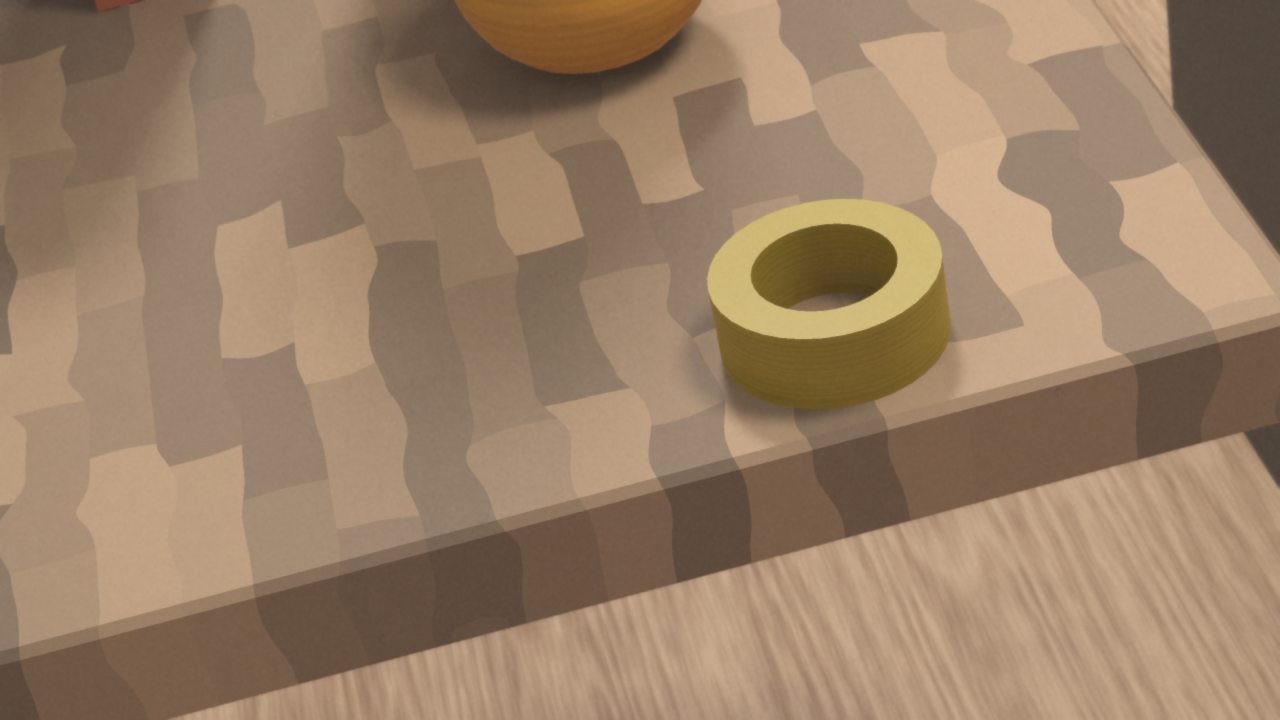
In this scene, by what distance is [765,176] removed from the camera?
65.0 cm

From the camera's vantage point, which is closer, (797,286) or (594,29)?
(797,286)

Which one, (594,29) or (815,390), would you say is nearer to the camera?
(815,390)

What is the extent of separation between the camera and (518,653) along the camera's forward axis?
1633mm

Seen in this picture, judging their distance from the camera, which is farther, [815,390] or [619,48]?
[619,48]

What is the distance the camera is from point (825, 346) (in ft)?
1.854

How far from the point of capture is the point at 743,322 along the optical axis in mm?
573

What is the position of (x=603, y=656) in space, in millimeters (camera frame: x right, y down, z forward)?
(-22, 177, 1618)

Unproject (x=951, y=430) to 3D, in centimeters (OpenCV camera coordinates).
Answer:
(6.6, 1.5, 57.3)

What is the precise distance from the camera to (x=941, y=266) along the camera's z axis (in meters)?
0.578

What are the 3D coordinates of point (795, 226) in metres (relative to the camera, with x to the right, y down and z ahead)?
(0.034, -0.030, 0.598)

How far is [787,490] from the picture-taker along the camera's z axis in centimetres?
57.4

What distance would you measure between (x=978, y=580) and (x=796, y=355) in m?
1.068

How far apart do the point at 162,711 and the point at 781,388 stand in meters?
0.148

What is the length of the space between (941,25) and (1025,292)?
11.9 centimetres

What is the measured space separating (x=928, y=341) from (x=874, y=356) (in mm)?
15

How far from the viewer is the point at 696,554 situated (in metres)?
0.579

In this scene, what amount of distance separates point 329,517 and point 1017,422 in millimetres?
148

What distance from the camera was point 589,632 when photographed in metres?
1.637

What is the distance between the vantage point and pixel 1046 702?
1526 millimetres

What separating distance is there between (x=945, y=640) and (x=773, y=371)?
1.029 meters
